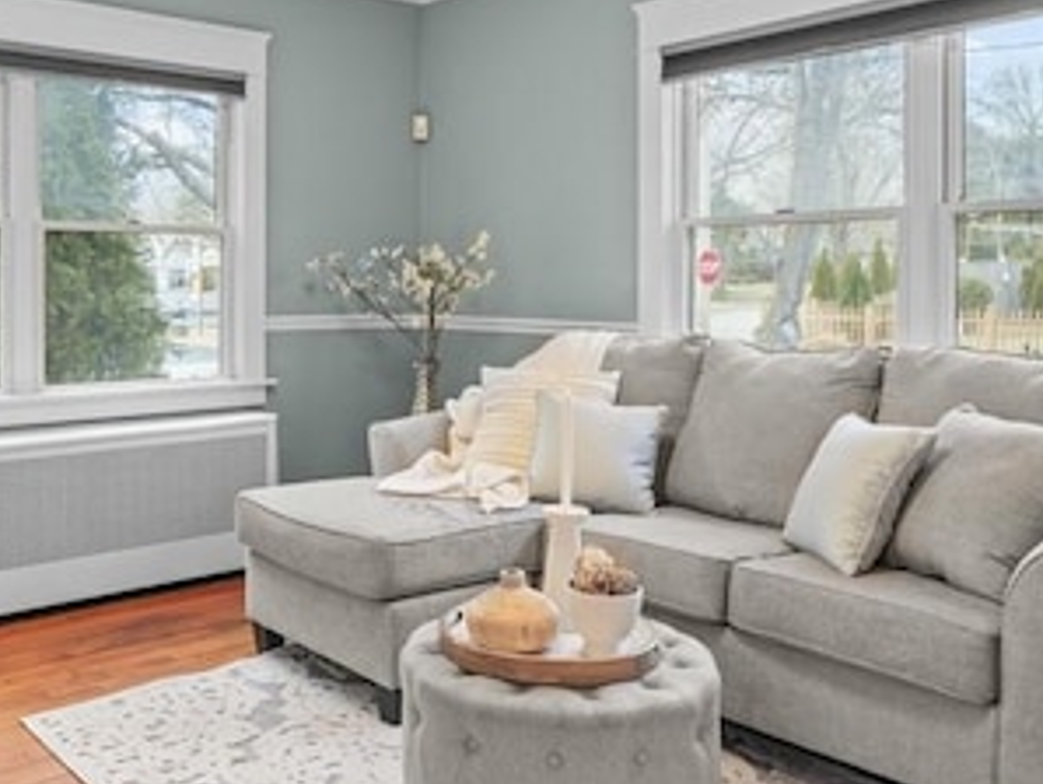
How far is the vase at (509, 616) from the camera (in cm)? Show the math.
Opposite edges: (462, 611), (558, 611)
Real span ≈ 19.3 cm
Span in the image = 558 - 462 = 96 px
Focal length ≈ 1090 px
Distance from the camera = focal length · real span / span in the image = 1090 · 19.3 / 96 = 219.1 cm
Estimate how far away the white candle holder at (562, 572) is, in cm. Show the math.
Opposite edges: (580, 505), (562, 628)
Real span ≈ 26.5 cm
Span in the image = √((580 - 562)² + (628 - 505)²) = 124 px
Distance from the camera = focal length · real span / span in the image = 1090 · 26.5 / 124 = 232.9 cm
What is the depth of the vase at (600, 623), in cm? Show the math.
Opposite edges: (568, 613), (642, 613)
Real span ≈ 14.7 cm
Span in the image = 642 - 568 = 74 px
Distance from the camera = focal length · real span / span in the image = 1090 · 14.7 / 74 = 216.5 cm
